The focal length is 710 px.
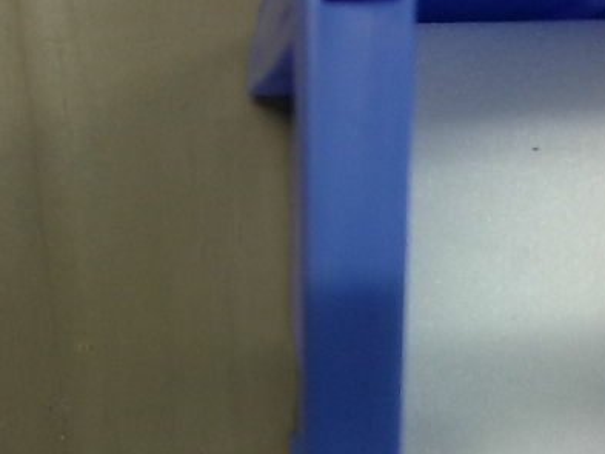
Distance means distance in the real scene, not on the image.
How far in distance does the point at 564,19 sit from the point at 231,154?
0.094 metres

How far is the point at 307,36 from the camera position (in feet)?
0.258

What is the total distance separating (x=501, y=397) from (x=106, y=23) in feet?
0.498

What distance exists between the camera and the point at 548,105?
0.193 m

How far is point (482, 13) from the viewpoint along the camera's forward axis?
0.187 metres

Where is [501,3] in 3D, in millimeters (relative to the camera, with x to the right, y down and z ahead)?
(48, -54, 182)

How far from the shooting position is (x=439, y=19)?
18.8 cm

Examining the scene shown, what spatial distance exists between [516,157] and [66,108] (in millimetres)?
124

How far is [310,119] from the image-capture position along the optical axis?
80mm

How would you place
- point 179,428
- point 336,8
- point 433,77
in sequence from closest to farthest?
point 336,8, point 433,77, point 179,428

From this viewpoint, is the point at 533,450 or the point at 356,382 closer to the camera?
the point at 356,382

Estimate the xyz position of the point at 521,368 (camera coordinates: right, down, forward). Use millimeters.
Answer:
(61, 40, 202)

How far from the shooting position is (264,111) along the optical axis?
0.679 feet

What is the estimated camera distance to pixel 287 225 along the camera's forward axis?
212mm

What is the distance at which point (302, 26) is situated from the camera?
0.259 ft

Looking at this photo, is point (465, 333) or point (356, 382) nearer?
point (356, 382)

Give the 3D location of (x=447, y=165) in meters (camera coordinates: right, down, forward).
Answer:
(0.038, -0.016, 0.192)

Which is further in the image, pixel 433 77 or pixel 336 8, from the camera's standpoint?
pixel 433 77

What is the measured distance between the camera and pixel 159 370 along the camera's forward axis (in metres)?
0.214

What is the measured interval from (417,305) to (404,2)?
12.7cm

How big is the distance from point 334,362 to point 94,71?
0.475ft

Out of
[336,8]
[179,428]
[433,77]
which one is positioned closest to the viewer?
[336,8]
